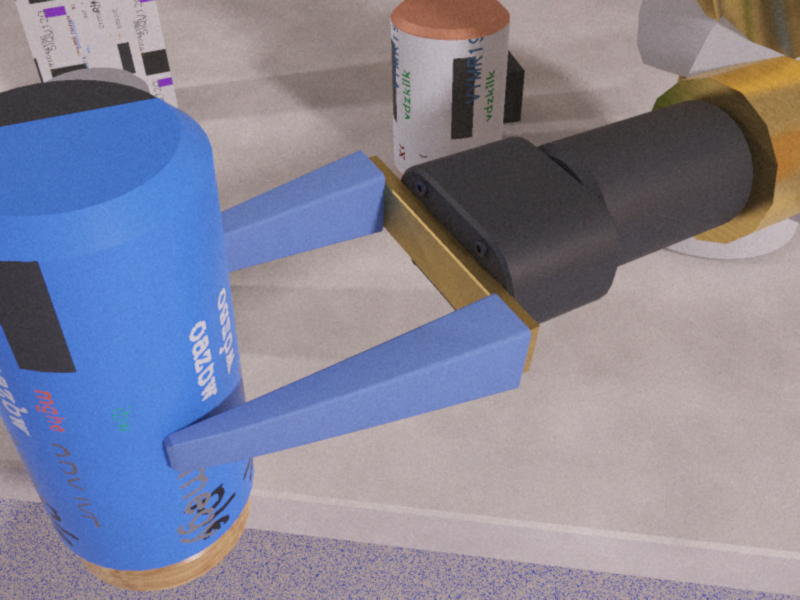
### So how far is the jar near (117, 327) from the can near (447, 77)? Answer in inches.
14.1 inches

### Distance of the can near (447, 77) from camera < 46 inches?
yes

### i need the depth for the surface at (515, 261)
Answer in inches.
9.2 inches

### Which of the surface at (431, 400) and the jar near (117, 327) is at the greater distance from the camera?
the surface at (431, 400)

